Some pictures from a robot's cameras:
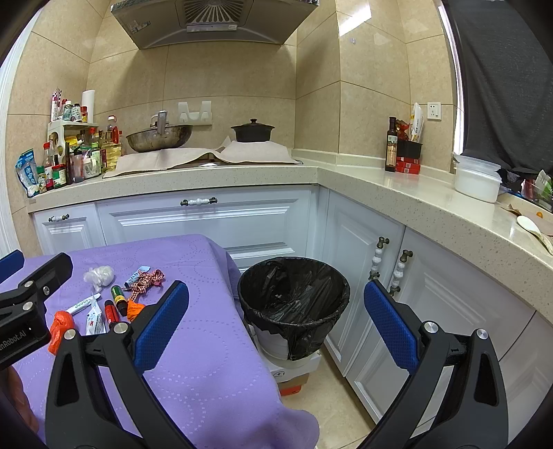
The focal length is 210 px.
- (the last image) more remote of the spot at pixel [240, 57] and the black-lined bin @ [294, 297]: The spot at pixel [240, 57]
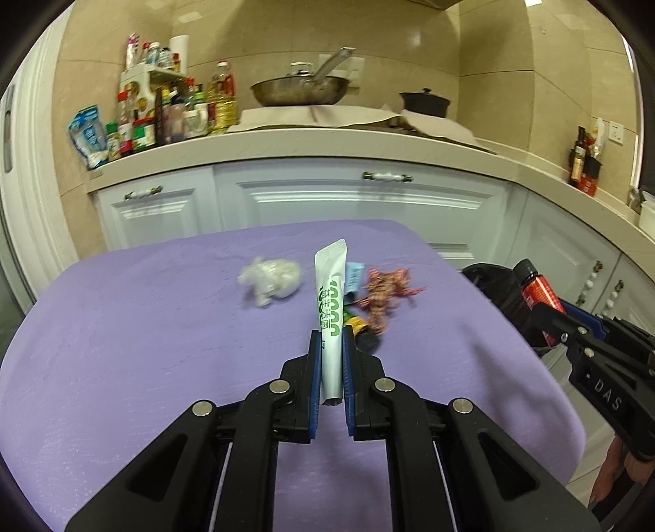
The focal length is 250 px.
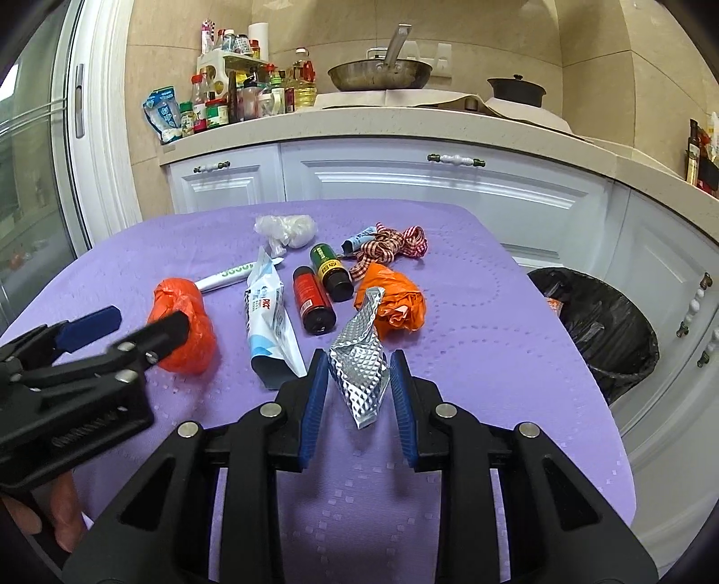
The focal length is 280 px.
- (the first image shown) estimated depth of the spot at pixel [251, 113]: 110.5 centimeters
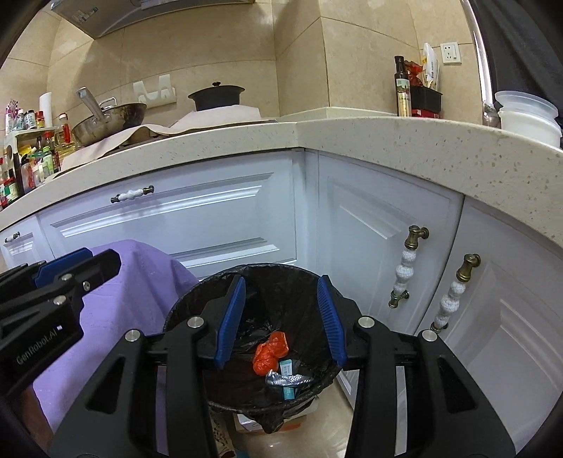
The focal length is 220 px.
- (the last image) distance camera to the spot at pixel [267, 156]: 48.4 centimeters
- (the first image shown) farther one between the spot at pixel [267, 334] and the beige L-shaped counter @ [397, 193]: The spot at pixel [267, 334]
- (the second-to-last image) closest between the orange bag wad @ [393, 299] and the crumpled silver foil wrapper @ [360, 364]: The crumpled silver foil wrapper
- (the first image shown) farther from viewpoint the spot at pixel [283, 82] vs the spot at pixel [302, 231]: The spot at pixel [283, 82]
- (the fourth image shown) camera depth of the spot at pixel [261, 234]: 57.1 centimeters
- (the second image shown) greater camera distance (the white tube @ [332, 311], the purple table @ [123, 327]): The purple table
